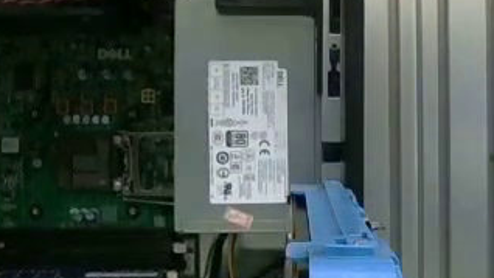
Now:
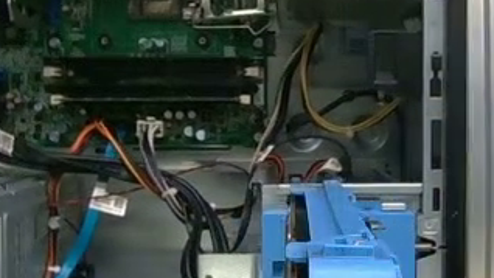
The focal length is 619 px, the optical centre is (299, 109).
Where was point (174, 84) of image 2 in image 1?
[104, 257]
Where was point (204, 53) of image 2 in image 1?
[134, 224]
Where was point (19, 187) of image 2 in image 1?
out of view
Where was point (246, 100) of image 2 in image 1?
[173, 277]
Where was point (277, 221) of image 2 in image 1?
out of view
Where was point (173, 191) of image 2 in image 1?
out of view
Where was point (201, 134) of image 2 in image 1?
out of view
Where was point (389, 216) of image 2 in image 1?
out of view
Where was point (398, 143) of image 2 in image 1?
out of view
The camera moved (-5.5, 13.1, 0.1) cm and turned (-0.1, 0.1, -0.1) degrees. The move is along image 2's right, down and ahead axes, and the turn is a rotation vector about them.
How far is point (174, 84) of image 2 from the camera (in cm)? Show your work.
Match in image 1: (104, 257)
Lens distortion: small
With the camera's turn undone = (104, 257) rotated by (0.1, -0.1, 0.1) degrees = (103, 256)
Disparity in y = 256 - 84 = 172 px
Pixels from centre = 256 - 109 = 147 px
Depth = (focal length * move down - pixels from centre * move ahead) / disparity = (619 * 13.1 - 147 * 0.1) / 172 = (8108.9 - 14.7) / 172 = 8094.2 / 172 = 47.1 cm
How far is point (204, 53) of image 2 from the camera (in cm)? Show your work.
Match in image 1: (134, 224)
Lens distortion: small
With the camera's turn undone = (134, 224) rotated by (0.1, -0.1, 0.1) degrees = (133, 223)
Disparity in y = 223 - 53 = 170 px
Pixels from centre = 223 - 109 = 114 px
Depth = (focal length * move down - pixels from centre * move ahead) / disparity = (619 * 13.1 - 114 * 0.1) / 170 = (8108.9 - 11.4) / 170 = 8097.5 / 170 = 47.6 cm
